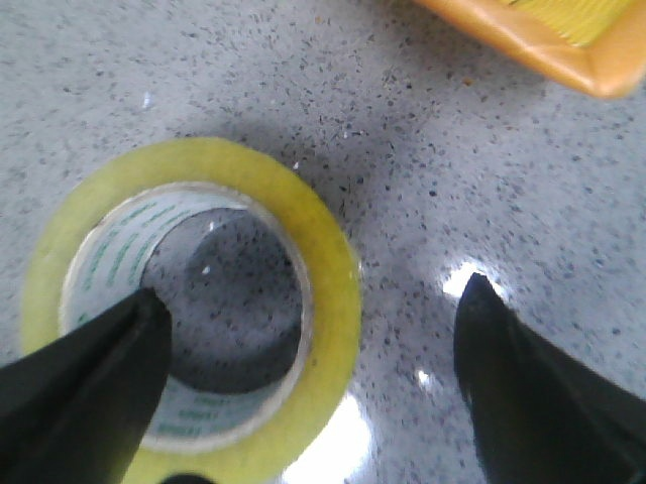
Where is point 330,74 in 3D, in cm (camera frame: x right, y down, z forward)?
(0.3, -6.1, 20.9)

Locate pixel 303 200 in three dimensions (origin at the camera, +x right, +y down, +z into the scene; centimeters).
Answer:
(-0.7, -0.6, 15.7)

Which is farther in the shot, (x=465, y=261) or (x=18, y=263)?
(x=18, y=263)

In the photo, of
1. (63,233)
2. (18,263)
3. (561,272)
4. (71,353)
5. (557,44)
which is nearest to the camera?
(71,353)

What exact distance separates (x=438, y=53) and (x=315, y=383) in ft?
0.458

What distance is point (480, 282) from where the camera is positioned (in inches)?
4.58

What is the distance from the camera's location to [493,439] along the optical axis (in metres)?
0.095

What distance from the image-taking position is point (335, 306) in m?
0.152

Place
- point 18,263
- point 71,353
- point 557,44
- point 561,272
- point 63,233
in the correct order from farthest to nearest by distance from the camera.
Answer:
point 18,263, point 561,272, point 63,233, point 557,44, point 71,353

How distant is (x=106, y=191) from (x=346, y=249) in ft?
0.268

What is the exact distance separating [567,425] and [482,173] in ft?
0.447

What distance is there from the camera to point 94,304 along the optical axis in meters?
0.176

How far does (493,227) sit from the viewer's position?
196 millimetres

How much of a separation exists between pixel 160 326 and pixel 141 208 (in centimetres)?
7.8

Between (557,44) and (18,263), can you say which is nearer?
(557,44)

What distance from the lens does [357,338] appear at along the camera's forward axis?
0.151 meters

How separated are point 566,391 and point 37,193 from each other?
0.219 metres

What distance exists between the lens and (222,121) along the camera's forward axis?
212 millimetres

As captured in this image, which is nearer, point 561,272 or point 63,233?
point 63,233

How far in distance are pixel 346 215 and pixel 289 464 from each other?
9.4 centimetres

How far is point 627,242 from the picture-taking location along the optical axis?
0.190m

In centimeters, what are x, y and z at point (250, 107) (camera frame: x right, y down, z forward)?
(-3.1, -4.8, 21.1)

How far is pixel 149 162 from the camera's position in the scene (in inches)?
6.45
